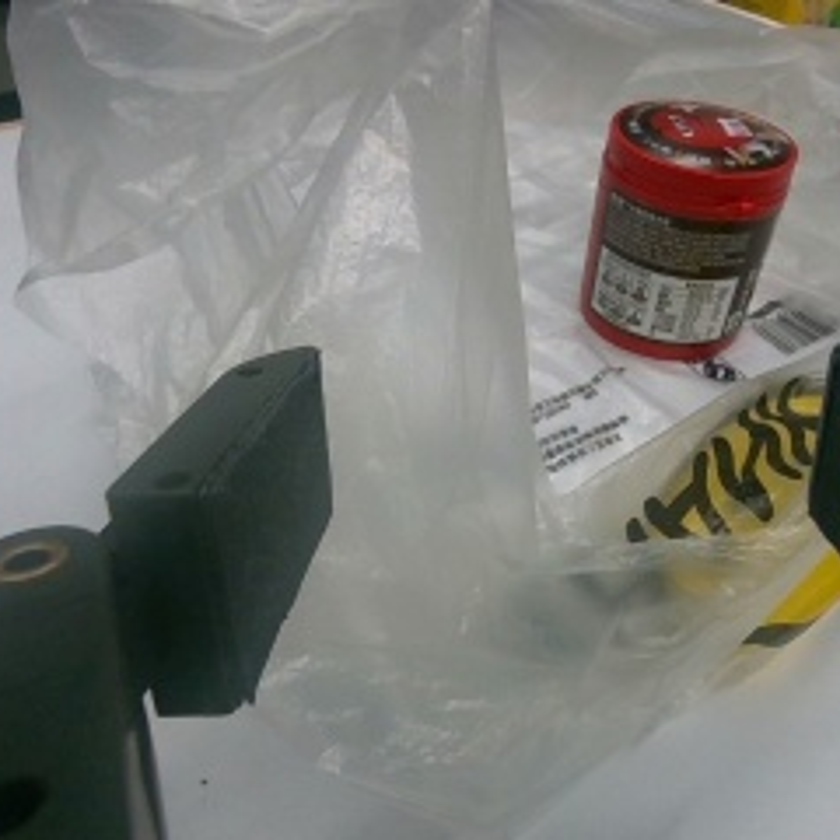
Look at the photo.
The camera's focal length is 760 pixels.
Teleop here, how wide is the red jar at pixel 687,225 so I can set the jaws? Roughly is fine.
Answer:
Roughly 6 cm.
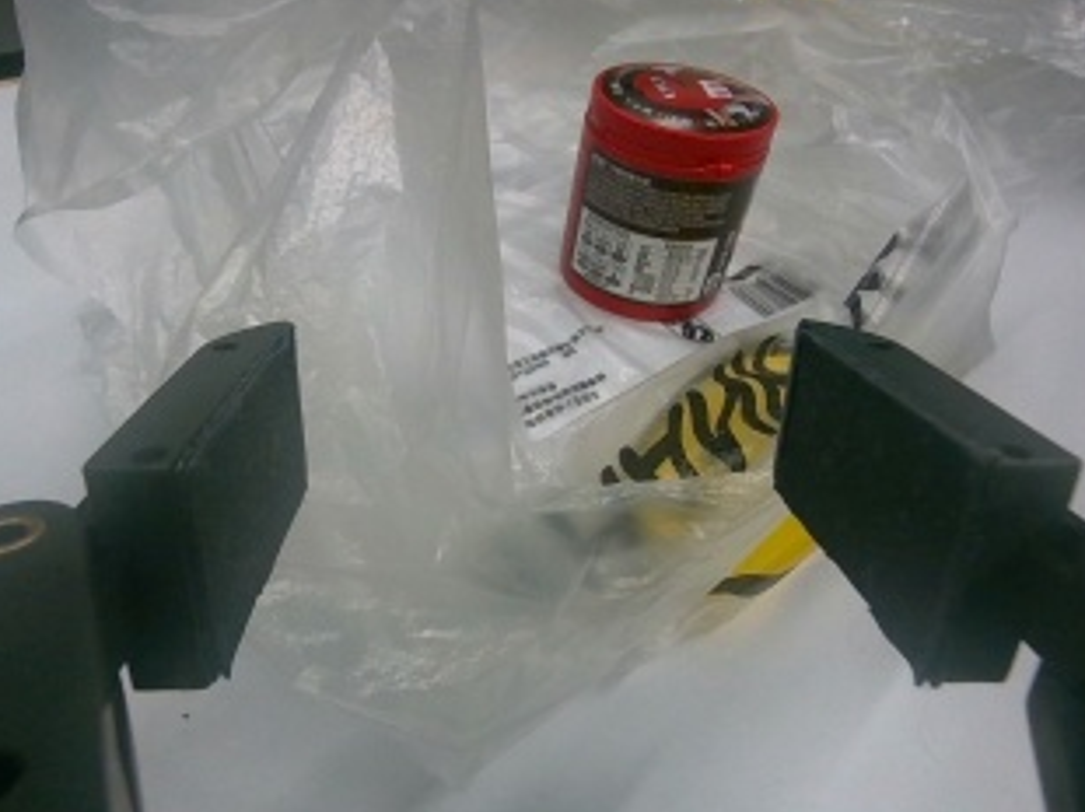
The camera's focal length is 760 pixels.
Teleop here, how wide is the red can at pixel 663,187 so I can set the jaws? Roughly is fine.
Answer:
Roughly 6 cm.
